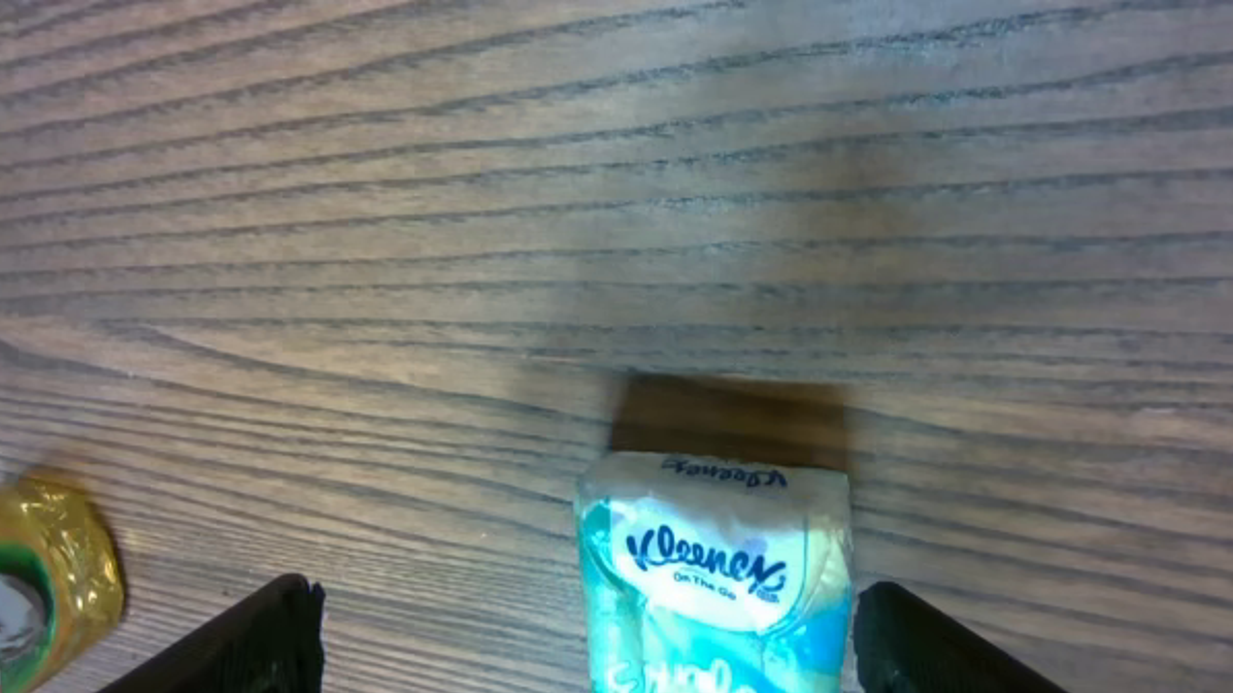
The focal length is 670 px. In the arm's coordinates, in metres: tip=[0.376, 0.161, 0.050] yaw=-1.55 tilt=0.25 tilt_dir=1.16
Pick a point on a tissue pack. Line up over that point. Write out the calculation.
Tissue pack: at (720, 601)
Going straight down, the gripper lands at: (646, 500)
Gap right in the picture ≈ 0.015 m
Gap up in the picture ≈ -0.016 m
Picture right, in the arm's axes = (cos(yaw), sin(yaw)) = (cos(-1.55), sin(-1.55)) = (0.021, -1.000)
Picture up, in the arm's axes = (-sin(yaw), cos(yaw)) = (1.000, 0.021)
Move = gap right · picture right + gap up · picture up = 0.015 · (0.021, -1.000) + (-0.016) · (1.000, 0.021) = (-0.016, -0.015) m
New position = tip + move = (0.376, 0.161) + (-0.016, -0.015) = (0.360, 0.146) m
Length of the move = √((-0.016)² + (-0.015)²) = 0.022 m
Lined up already (within 0.02 m)? 0.022 ≥ 0.02, so no
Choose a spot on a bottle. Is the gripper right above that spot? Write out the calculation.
Bottle: at (15, 588)
Going straight down, the gripper lands at: (646, 500)
Gap right in the picture ≈ -0.171 m
Gap up in the picture ≈ -0.050 m
Picture right, in the arm's axes = (cos(yaw), sin(yaw)) = (cos(-1.55), sin(-1.55)) = (0.021, -1.000)
Picture up, in the arm's axes = (-sin(yaw), cos(yaw)) = (1.000, 0.021)
Move = gap right · picture right + gap up · picture up = -0.171 · (0.021, -1.000) + (-0.050) · (1.000, 0.021) = (-0.054, 0.170) m
New position = tip + move = (0.376, 0.161) + (-0.054, 0.170) = (0.322, 0.331) m
Length of the move = √((-0.054)² + 0.170²) = 0.178 m
Lined up (within 0.02 m)? 0.178 ≥ 0.02, so no
